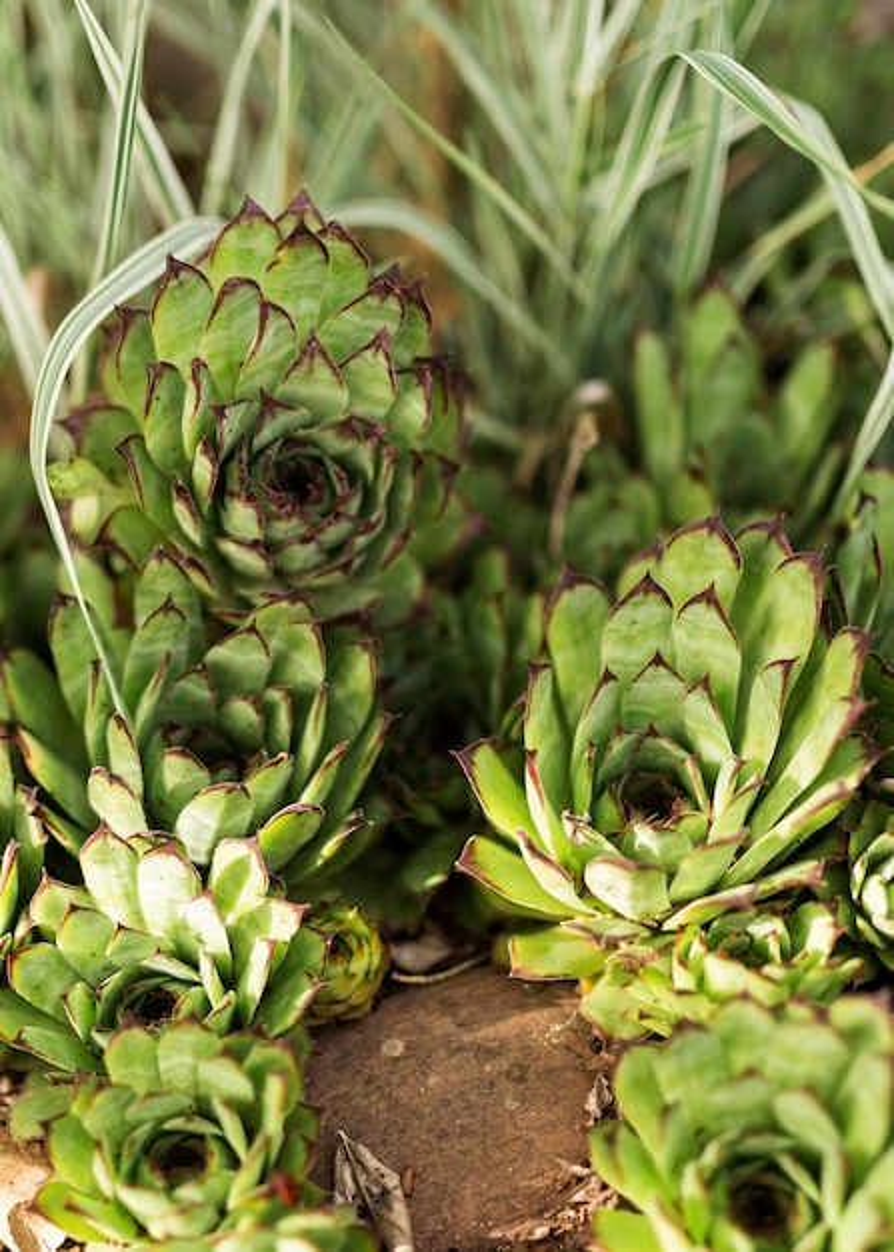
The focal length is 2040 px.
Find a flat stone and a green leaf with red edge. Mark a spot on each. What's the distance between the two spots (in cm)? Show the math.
Flat stone: at (463, 1105), depth ~ 40.1 cm
Green leaf with red edge: at (513, 879), depth ~ 39.8 cm
Difference across the image ~ 4.6 cm
Depth difference = 40.1 - 39.8 = 0.3 cm
Total distance = sqrt(difference across the image**2 + depth difference**2) = sqrt(4.6**2 + 0.3**2) = 4.6 cm
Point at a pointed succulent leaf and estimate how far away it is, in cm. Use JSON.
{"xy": [637, 629], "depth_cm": 40.0}
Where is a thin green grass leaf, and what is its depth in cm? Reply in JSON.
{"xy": [59, 375], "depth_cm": 39.5}
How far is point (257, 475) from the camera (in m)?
0.41
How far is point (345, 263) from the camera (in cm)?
41.0
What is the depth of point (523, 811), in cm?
40.1
